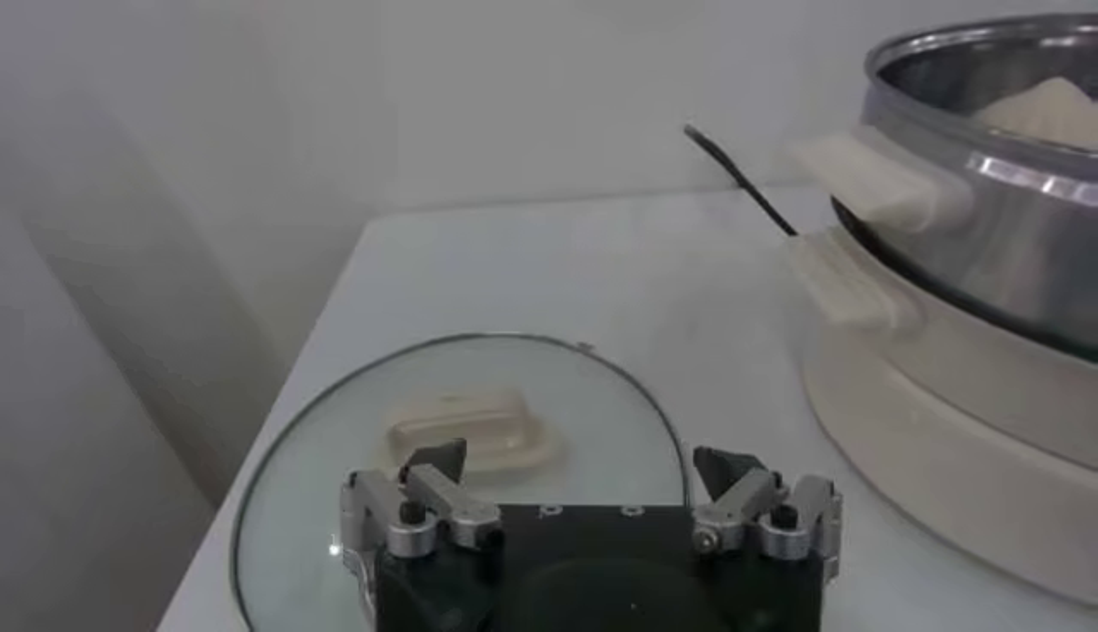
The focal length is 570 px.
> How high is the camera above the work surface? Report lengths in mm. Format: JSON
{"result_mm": 304}
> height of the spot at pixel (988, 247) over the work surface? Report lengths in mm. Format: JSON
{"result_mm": 177}
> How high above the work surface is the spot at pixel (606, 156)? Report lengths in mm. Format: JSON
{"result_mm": 50}
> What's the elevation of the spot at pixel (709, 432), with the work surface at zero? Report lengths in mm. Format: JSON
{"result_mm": 0}
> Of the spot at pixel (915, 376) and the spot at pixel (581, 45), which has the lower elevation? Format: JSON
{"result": "spot at pixel (915, 376)"}
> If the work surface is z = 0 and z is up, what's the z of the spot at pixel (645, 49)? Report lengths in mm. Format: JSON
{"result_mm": 163}
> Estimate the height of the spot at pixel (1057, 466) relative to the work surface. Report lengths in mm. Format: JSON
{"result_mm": 88}
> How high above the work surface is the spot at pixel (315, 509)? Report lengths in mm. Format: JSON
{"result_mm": 0}
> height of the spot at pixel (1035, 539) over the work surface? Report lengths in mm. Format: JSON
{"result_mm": 43}
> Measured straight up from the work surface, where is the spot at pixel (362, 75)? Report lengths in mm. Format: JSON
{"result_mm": 151}
